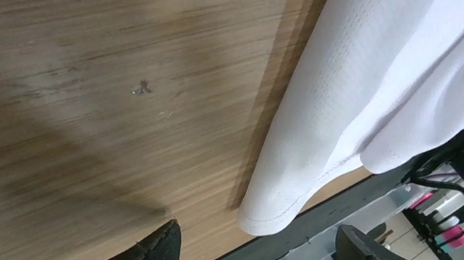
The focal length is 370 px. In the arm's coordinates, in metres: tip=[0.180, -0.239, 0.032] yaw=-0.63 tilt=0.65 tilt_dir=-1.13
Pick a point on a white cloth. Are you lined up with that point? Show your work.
White cloth: at (423, 38)
Where the gripper would land if lowered straight down: (229, 180)
Gap right in the image ≈ 0.086 m
Gap up in the image ≈ 0.038 m
Image right, in the arm's axes = (cos(yaw), sin(yaw)) = (cos(-0.63), sin(-0.63)) = (0.808, -0.589)
Image up, in the arm's axes = (-sin(yaw), cos(yaw)) = (0.589, 0.808)
Move = gap right × image right + gap up × image up = 0.086 × (0.808, -0.589) + 0.038 × (0.589, 0.808) = (0.092, -0.020) m
Target = tip + move = (0.180, -0.239) + (0.092, -0.020) = (0.272, -0.259) m
Distance to move = √(0.092² + (-0.020)²) = 0.094 m
Lined up (within 0.02 m)? 0.094 ≥ 0.02, so no
